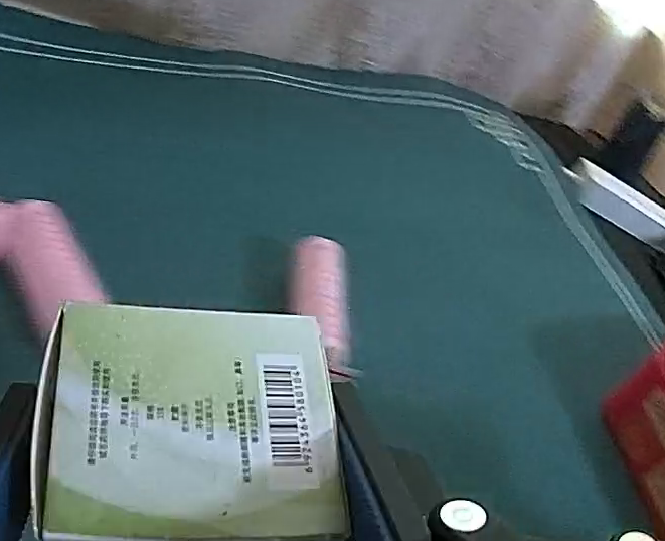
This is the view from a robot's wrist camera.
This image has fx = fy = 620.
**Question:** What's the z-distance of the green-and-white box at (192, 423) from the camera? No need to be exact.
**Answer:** 0.10 m

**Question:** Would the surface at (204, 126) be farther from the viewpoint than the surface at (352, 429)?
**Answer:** yep

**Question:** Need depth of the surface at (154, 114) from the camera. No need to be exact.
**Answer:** 0.38 m

